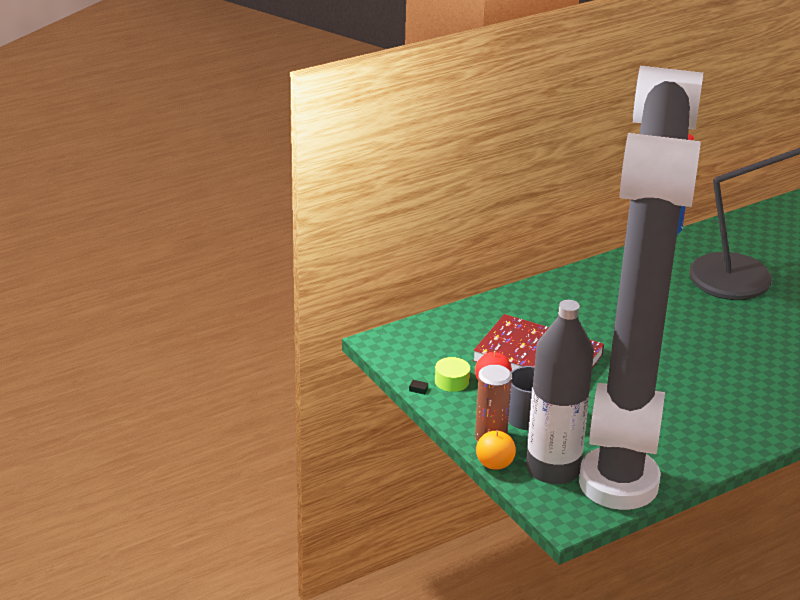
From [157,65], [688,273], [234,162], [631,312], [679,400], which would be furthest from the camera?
[157,65]

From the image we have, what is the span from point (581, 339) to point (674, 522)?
1.323 m

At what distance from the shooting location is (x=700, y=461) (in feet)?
8.423

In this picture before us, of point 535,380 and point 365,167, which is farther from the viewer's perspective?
point 365,167

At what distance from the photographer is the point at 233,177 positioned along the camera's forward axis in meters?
4.878

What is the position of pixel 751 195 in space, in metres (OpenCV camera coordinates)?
(0.776, -0.231, 3.497)

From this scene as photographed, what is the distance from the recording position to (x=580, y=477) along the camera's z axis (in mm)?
2497

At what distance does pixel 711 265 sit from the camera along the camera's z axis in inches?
119.67

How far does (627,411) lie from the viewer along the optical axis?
7.851 feet

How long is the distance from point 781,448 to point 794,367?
0.788ft

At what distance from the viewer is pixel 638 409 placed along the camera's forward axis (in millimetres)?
2393

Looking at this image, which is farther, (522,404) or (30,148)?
(30,148)

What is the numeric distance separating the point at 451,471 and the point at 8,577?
973 millimetres

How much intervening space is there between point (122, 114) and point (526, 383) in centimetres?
289.3

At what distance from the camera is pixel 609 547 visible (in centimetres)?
350.9

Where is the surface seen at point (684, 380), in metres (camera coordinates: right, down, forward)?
(0.494, 0.140, 2.754)

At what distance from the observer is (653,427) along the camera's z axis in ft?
7.825
